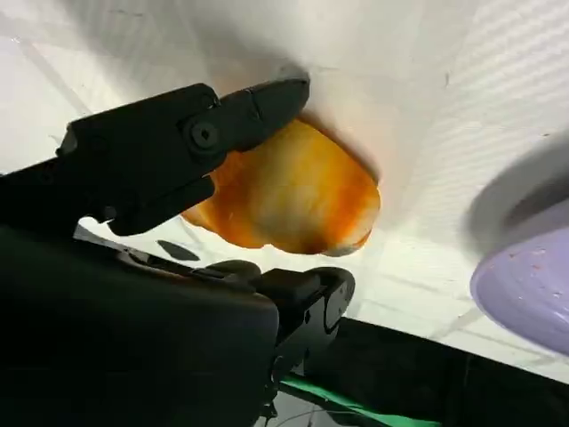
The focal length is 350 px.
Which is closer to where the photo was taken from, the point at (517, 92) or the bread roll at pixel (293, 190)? The point at (517, 92)
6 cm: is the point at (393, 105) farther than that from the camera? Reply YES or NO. YES
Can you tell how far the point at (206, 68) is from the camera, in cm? 13.4 cm
